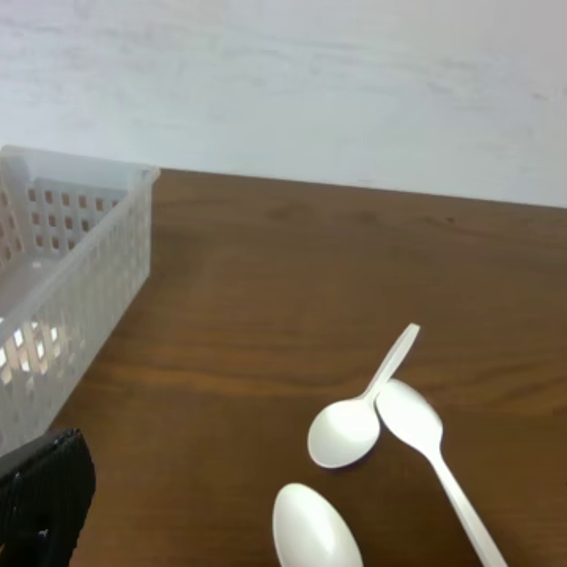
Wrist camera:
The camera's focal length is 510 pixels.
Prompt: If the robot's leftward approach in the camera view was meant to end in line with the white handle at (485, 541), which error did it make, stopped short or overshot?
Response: overshot

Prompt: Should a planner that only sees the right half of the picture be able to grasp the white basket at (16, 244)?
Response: no

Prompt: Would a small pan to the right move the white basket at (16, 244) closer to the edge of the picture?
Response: yes

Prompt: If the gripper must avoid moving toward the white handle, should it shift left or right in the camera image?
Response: left

